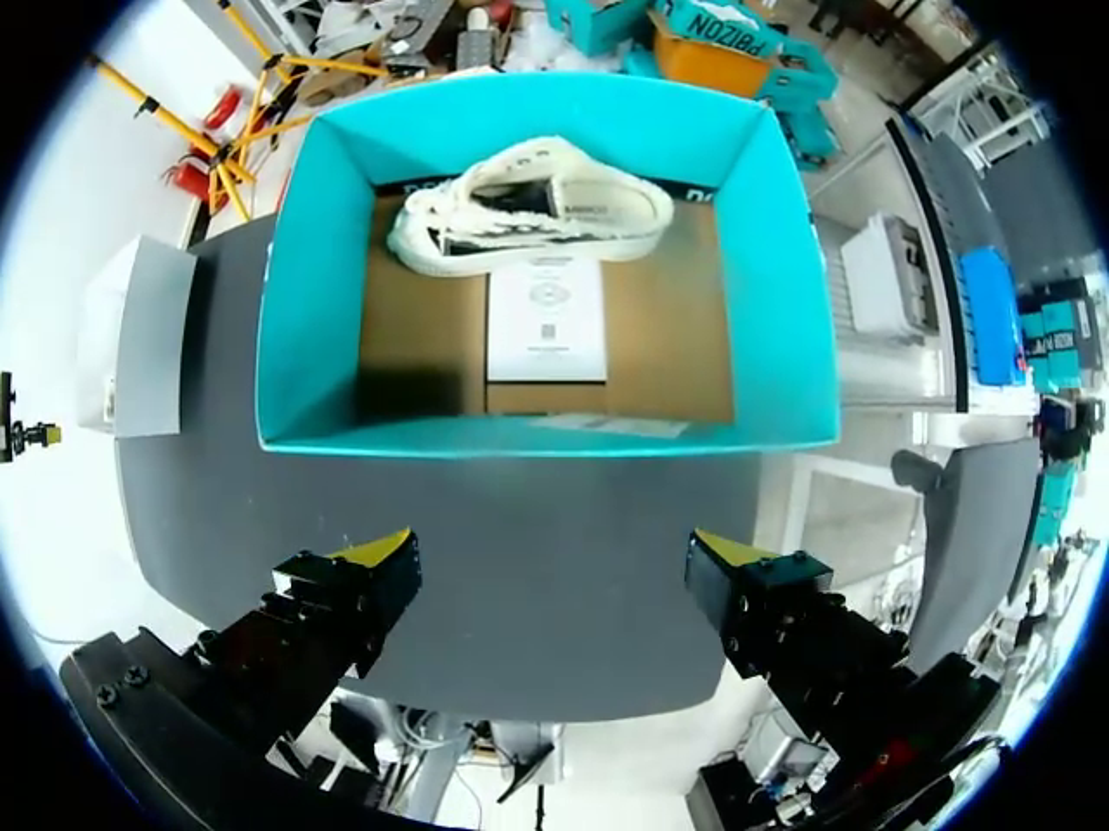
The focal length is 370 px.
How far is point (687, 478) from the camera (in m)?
0.352
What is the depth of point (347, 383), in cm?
31.6
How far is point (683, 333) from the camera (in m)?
0.346
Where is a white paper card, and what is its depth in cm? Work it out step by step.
Location: (546, 319)
Endpoints: (489, 322), (603, 322)
Span in the image = 603 − 489 = 114 px
Physical span ≈ 11.1 cm
Depth = focal length × physical span ÷ span in the image = 370 × 11.1 ÷ 114 = 36.0 cm
